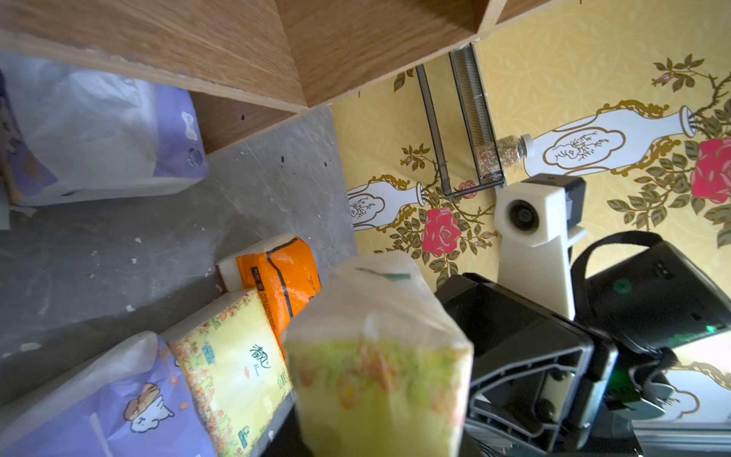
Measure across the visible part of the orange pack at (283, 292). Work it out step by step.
Actual size ≈ 7.9 cm
Opposite edges: (261, 301), (319, 280)
Size in pixels = √((319 - 261)² + (301 - 280)²) = 62 px
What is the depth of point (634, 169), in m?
0.581
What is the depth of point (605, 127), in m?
0.599
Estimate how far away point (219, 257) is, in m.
0.305
